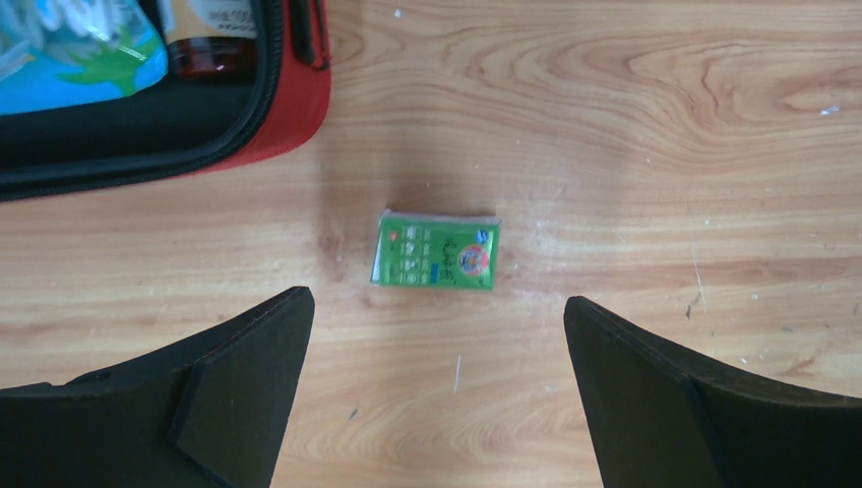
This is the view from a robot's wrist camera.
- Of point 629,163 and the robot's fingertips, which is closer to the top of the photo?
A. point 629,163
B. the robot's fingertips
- A
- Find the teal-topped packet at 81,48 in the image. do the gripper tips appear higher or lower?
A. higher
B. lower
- B
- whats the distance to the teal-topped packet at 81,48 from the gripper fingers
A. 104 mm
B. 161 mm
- B
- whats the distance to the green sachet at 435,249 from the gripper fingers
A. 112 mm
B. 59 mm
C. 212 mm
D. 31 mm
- B
